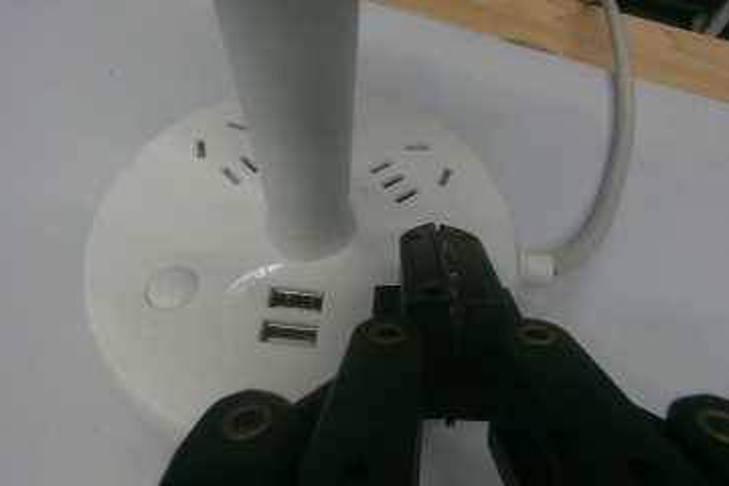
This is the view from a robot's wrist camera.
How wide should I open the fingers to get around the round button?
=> 1.2 cm.
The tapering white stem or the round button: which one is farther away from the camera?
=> The round button.
